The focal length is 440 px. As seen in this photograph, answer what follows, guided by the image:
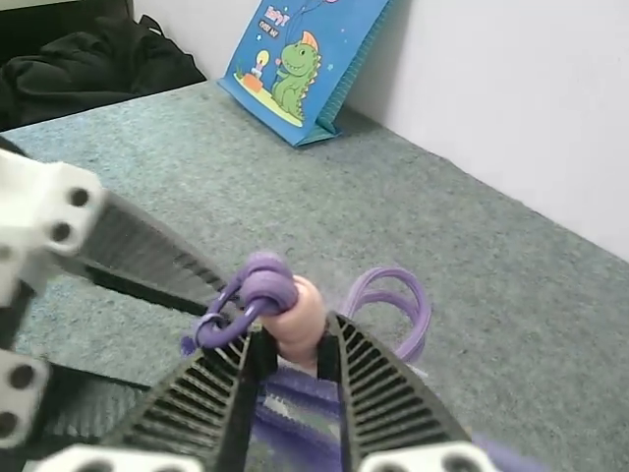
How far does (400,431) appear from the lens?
0.272 ft

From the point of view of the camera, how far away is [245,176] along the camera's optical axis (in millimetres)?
527

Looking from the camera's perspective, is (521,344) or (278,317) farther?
(521,344)

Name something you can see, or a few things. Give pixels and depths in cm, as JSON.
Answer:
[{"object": "pink charm", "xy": [300, 314], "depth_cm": 10.3}]

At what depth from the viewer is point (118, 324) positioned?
363mm

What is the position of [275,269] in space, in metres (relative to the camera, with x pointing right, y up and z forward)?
(-0.011, -0.007, 0.097)

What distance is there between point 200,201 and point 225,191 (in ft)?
0.103

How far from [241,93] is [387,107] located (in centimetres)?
21.1

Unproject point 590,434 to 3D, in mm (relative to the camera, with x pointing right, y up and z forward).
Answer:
(195, -144, 324)

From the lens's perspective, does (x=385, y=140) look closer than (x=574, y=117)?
No

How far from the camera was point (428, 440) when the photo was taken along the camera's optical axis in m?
0.080

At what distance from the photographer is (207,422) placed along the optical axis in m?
0.087

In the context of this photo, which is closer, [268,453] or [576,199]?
[268,453]

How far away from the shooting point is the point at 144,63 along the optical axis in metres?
0.987

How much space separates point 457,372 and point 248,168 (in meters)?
0.331

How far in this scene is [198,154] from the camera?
552 mm

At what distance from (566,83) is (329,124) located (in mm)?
274

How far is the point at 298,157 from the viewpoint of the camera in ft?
1.856
